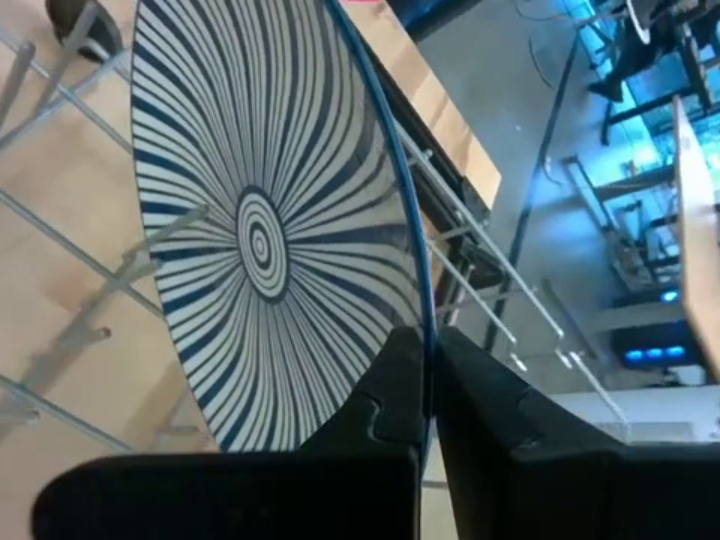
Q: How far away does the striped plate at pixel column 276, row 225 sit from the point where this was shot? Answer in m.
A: About 0.151 metres
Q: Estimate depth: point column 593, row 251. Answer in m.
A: About 3.188 metres
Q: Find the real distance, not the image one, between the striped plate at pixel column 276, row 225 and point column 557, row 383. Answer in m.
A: About 2.506 metres
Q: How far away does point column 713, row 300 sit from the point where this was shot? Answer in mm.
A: About 2340 millimetres
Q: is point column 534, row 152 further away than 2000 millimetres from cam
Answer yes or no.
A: Yes
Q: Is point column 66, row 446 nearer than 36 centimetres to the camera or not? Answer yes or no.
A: Yes
